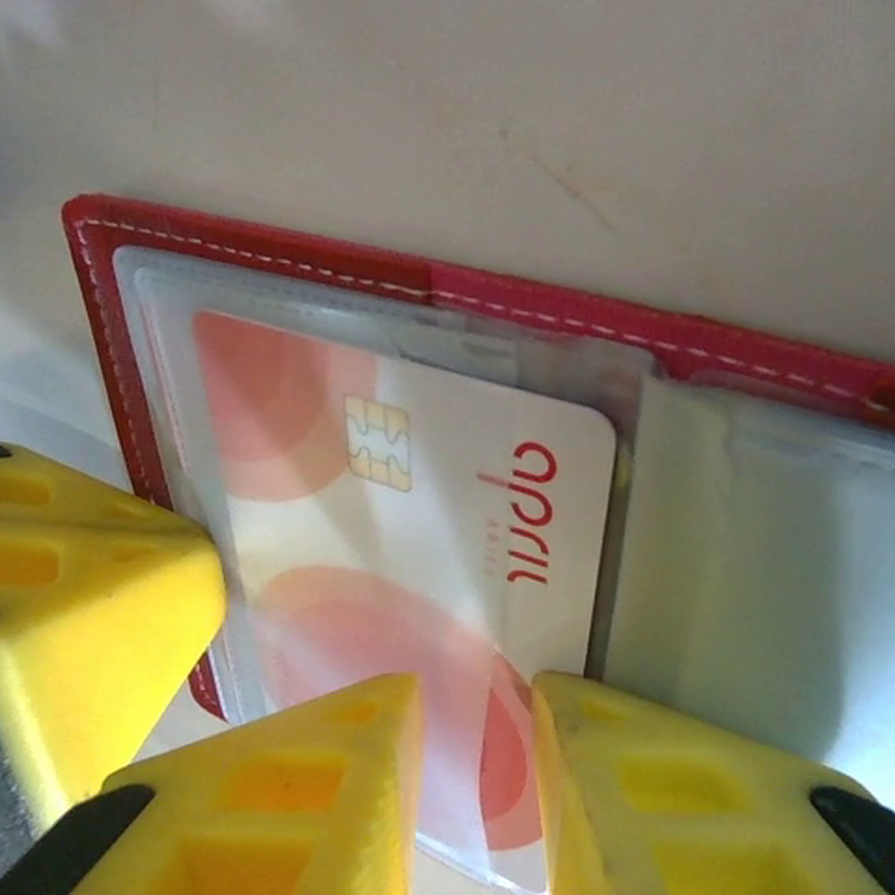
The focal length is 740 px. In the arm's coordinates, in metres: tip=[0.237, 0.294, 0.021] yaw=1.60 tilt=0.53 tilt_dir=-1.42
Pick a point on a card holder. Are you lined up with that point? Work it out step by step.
Card holder: at (838, 582)
Where the gripper would land: (500, 685)
Offset right in the image ~ 0.034 m
Offset up in the image ~ 0.033 m
Image right, in the arm's axes = (cos(yaw), sin(yaw)) = (cos(1.60), sin(1.60)) = (-0.029, 1.000)
Image up, in the arm's axes = (-sin(yaw), cos(yaw)) = (-1.000, -0.029)
Move = offset right * image right + offset up * image up = 0.034 * (-0.029, 1.000) + 0.033 * (-1.000, -0.029) = (-0.034, 0.033) m
New position = tip + move = (0.237, 0.294) + (-0.034, 0.033) = (0.203, 0.327) m
Distance to move = sqrt((-0.034)**2 + 0.033**2) = 0.047 m
Lined up (within 0.02 m)? 0.047 >= 0.02, so no
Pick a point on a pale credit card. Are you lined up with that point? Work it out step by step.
Pale credit card: at (420, 508)
Where the gripper would land: (500, 685)
Offset right in the image ~ -0.012 m
Offset up in the image ~ 0.024 m
Image right, in the arm's axes = (cos(yaw), sin(yaw)) = (cos(1.60), sin(1.60)) = (-0.029, 1.000)
Image up, in the arm's axes = (-sin(yaw), cos(yaw)) = (-1.000, -0.029)
Move = offset right * image right + offset up * image up = -0.012 * (-0.029, 1.000) + 0.024 * (-1.000, -0.029) = (-0.024, -0.013) m
New position = tip + move = (0.237, 0.294) + (-0.024, -0.013) = (0.213, 0.281) m
Distance to move = sqrt((-0.024)**2 + (-0.013)**2) = 0.027 m
Lined up (within 0.02 m)? 0.027 >= 0.02, so no
